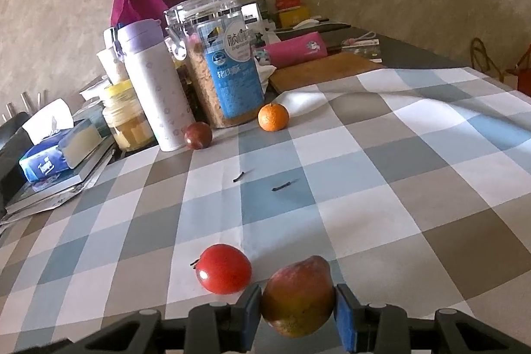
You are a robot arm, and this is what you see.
Edge to edge, the mandarin seen at 274,117 spans 40 millimetres.
Of the checkered tablecloth seen at 421,188 and the white-purple flask seen at 155,87, the camera is farther from the white-purple flask.
Looking at the wooden board seen at 320,69 and the red-green pear seen at 297,296, what sits nearer the lens is the red-green pear.
Weighing the mandarin seen at 274,117 against the red tomato seen at 224,269 for camera distance, the nearer is the red tomato.
